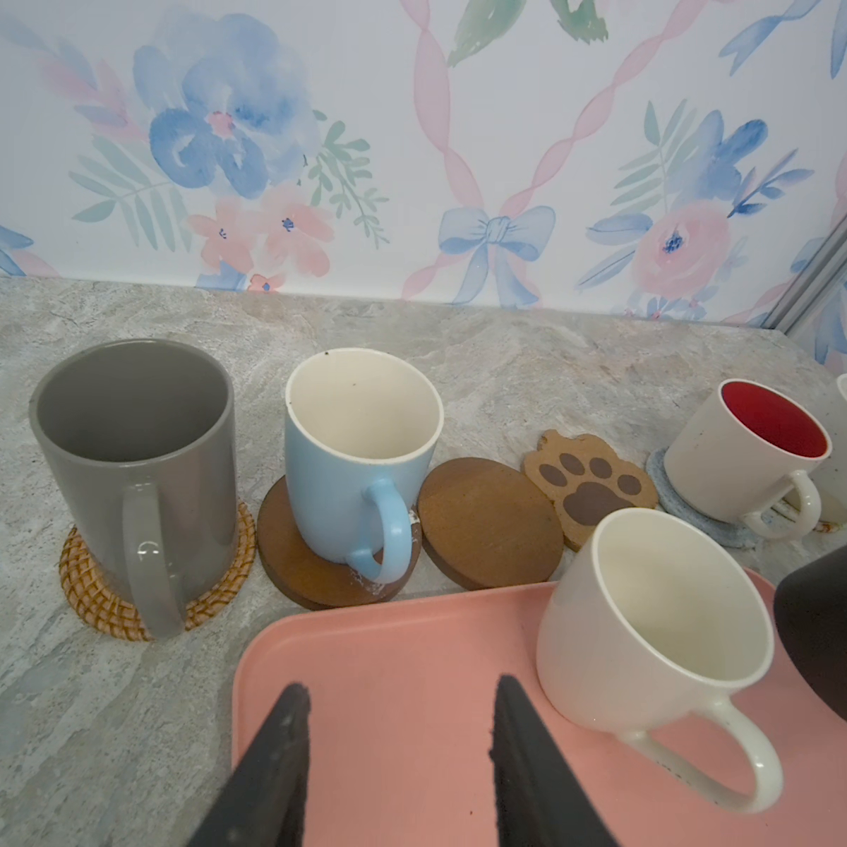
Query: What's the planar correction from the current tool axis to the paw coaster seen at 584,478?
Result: right: 16.6 cm; down: 12.3 cm
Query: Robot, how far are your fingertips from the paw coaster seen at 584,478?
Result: around 34.8 cm
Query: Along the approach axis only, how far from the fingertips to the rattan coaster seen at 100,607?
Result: around 13.3 cm
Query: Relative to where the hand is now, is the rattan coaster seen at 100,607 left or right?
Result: left
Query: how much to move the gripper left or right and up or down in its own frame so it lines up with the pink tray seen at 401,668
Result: right: 0.7 cm; down: 14.4 cm
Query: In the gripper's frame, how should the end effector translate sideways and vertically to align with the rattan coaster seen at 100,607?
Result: left: 15.7 cm; down: 10.8 cm
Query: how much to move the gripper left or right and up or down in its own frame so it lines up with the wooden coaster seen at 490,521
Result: right: 7.4 cm; down: 12.0 cm
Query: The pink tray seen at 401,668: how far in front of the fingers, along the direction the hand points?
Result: around 12.4 cm
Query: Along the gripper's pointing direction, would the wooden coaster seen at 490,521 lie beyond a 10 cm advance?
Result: yes
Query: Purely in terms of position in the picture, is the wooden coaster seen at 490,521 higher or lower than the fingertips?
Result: higher
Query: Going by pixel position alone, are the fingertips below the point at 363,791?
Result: no
